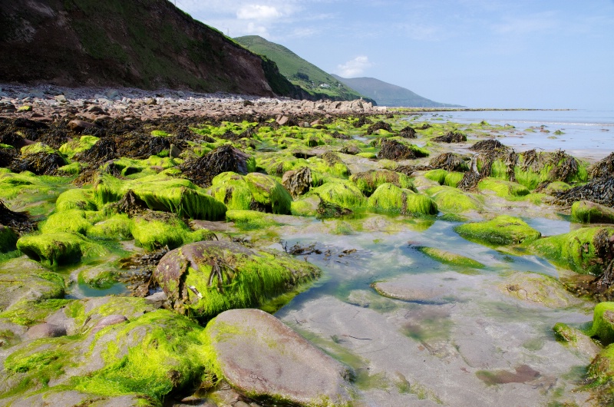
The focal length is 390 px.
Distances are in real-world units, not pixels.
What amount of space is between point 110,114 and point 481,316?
19825 mm

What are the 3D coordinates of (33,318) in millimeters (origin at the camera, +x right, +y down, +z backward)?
(-2167, 909, -3057)

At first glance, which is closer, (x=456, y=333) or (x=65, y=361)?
(x=65, y=361)

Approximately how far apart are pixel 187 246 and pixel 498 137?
2004 centimetres

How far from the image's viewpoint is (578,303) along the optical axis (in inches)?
146

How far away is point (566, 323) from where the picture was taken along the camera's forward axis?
334cm

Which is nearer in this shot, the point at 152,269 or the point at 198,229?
the point at 152,269

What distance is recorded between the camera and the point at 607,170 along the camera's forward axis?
8.71m

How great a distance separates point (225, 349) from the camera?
2629 millimetres

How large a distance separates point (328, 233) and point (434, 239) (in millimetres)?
1564

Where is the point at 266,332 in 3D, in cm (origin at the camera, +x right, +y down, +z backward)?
(-29, 94, -279)

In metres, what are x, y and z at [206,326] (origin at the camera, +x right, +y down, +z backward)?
(-0.80, 0.97, -3.05)

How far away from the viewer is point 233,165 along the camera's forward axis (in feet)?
29.8

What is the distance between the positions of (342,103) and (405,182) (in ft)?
149

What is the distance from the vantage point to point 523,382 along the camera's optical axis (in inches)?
102

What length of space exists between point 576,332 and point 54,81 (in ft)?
107

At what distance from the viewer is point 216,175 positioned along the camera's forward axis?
8602 millimetres

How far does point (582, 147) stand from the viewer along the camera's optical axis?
1598cm

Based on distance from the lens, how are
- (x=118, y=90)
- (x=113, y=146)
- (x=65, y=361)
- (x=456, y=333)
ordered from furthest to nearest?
(x=118, y=90), (x=113, y=146), (x=456, y=333), (x=65, y=361)

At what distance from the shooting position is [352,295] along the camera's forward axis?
394cm

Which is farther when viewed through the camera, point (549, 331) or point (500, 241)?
point (500, 241)

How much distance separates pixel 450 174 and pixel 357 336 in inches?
289

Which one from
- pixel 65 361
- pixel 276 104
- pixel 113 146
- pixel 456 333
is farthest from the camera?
pixel 276 104
